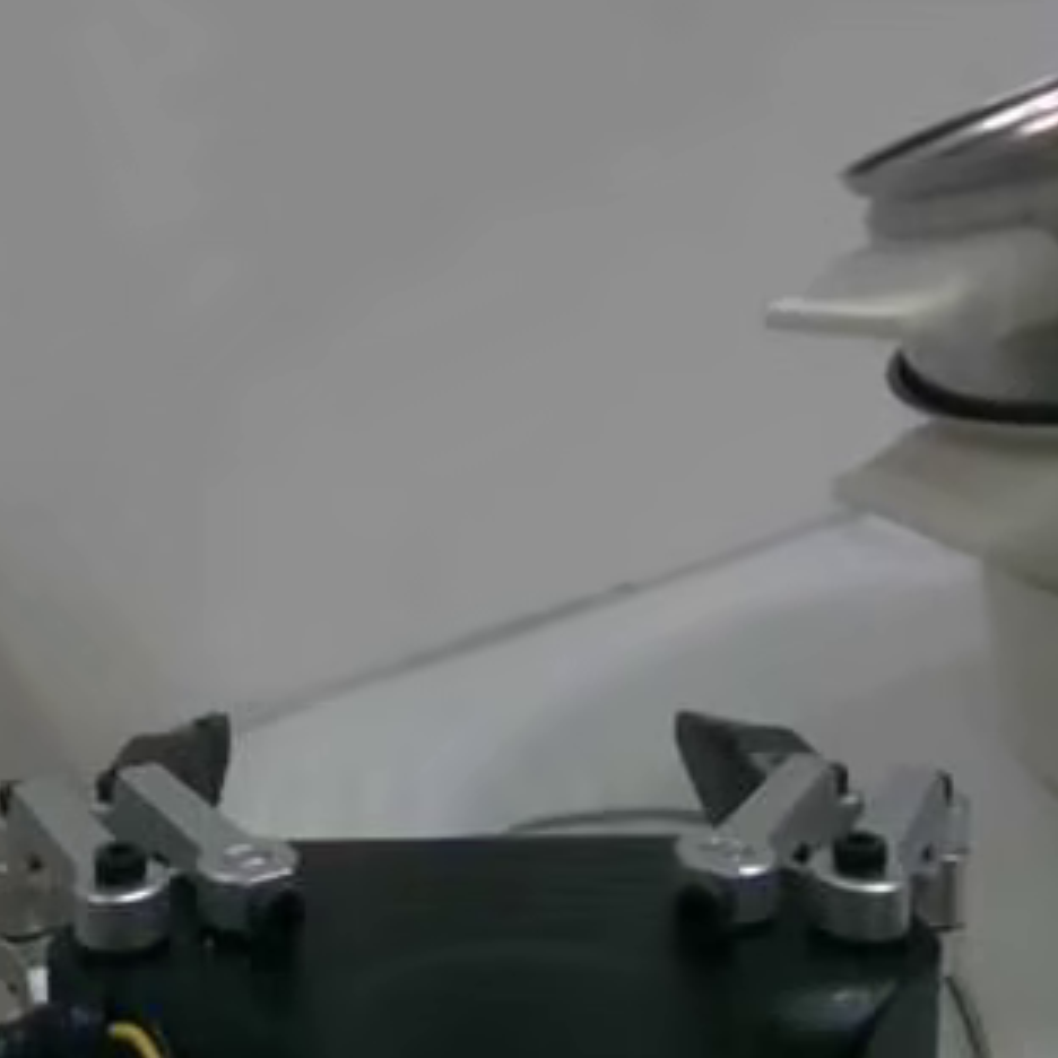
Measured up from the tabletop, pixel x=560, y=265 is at 0.205m.
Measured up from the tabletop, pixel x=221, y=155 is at 0.334m.
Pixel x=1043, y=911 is 0.000m above the tabletop.
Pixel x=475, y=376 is 0.159m above the tabletop.
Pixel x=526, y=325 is 0.178m above the tabletop.
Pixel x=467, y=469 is 0.106m above the tabletop.
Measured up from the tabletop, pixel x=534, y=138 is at 0.279m.
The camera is 0.242m above the tabletop.
